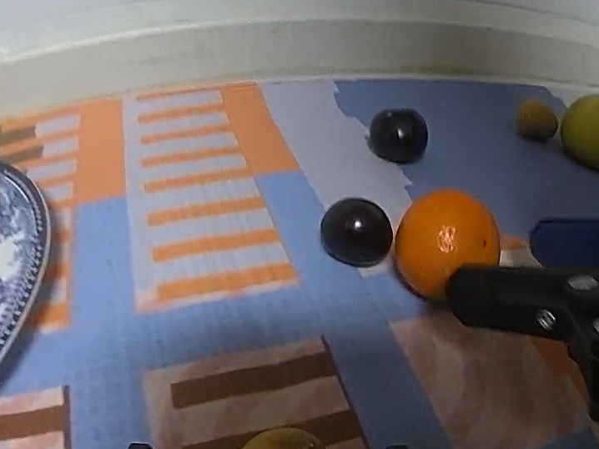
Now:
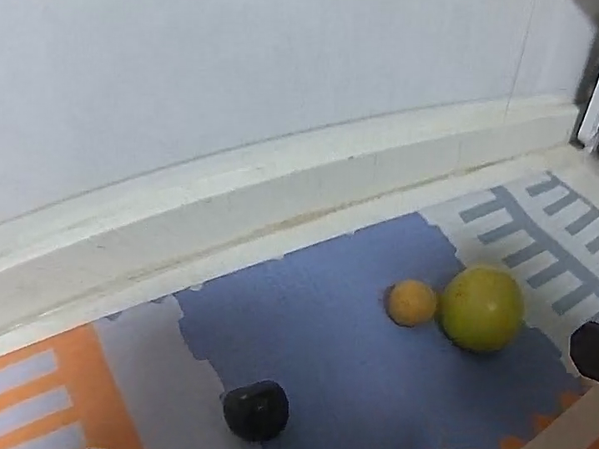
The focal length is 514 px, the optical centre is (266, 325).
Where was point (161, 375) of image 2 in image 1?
[314, 118]
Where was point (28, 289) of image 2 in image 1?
[206, 52]
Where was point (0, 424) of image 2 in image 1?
[157, 127]
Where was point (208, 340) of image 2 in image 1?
[358, 108]
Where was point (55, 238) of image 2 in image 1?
[239, 16]
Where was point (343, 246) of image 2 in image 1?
[478, 88]
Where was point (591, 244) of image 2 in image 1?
out of view
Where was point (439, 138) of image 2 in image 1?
[564, 40]
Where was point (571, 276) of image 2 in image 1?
out of view
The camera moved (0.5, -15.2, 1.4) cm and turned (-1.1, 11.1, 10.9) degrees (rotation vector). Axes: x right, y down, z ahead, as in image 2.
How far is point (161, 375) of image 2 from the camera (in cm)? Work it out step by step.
Match in image 1: (314, 118)
Lens distortion: too large to triangulate
Depth ≈ 26.6 cm
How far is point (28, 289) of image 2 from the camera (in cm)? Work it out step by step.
Match in image 1: (206, 52)
Lens distortion: too large to triangulate
Depth ≈ 27.5 cm
